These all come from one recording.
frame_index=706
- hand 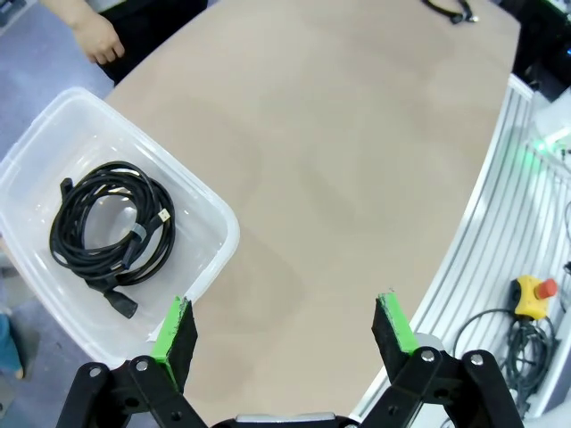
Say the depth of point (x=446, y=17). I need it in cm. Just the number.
58.1

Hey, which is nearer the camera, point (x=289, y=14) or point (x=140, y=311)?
point (x=140, y=311)

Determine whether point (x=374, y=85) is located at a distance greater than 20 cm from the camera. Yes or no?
Yes

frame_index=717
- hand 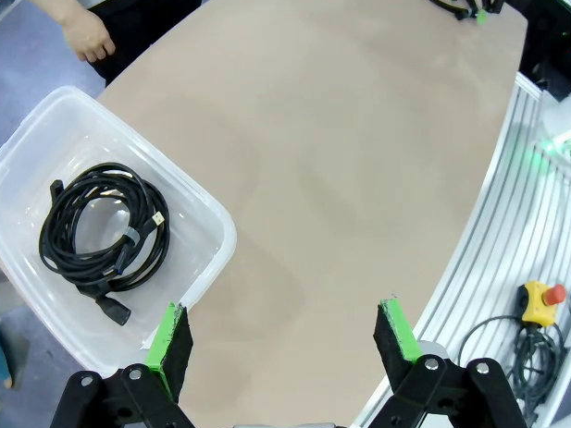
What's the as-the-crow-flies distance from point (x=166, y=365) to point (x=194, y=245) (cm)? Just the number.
31.3

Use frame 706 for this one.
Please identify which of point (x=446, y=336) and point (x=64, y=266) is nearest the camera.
point (x=64, y=266)

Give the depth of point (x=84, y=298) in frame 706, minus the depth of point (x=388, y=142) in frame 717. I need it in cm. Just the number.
-12.4

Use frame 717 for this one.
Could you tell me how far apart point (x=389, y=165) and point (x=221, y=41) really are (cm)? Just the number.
34.9

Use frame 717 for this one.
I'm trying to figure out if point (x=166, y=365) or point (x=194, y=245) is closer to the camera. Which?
point (x=166, y=365)

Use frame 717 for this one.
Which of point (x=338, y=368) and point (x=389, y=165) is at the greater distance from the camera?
point (x=389, y=165)

